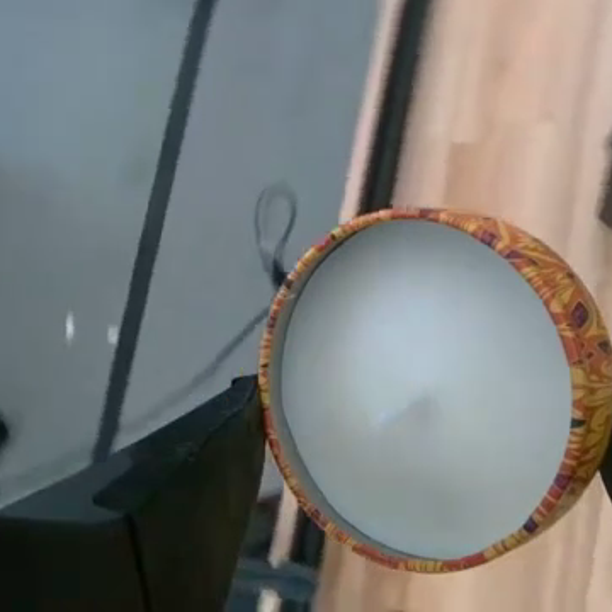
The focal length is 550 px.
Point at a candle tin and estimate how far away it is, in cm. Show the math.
Position in the image: (434, 405)
Edges: (438, 209), (438, 572)
Size in the image = 572 - 209 = 363 px
Actual size: about 6.1 cm
Depth = focal length * actual size / size in the image = 550 * 6.1 / 363 = 9.2 cm
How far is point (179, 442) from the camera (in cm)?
7.6
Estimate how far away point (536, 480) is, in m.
0.088
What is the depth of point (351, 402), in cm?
10.2
